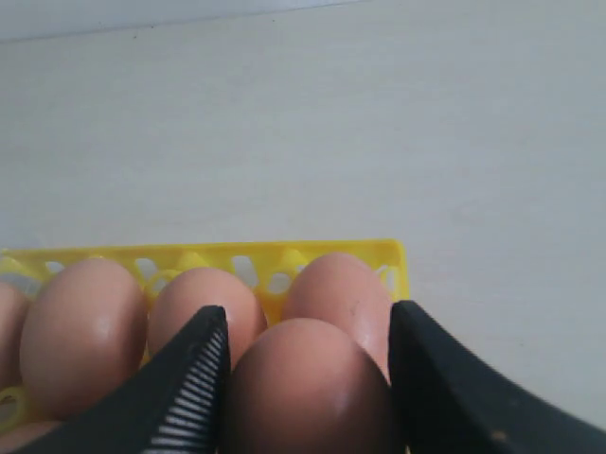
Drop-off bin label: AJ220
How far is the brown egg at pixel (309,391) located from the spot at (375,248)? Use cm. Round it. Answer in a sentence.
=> The real-world distance between the brown egg at pixel (309,391) and the spot at (375,248) is approximately 11 cm.
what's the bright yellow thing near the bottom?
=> an egg tray
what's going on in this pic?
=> A gripper has its two fingers on either side of an egg, above a yellow holder with other brown eggs in it.
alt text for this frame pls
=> Dark gripper fingers around a brown egg, with more eggs in a yellow tray on a pale surface.
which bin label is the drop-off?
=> AJ220
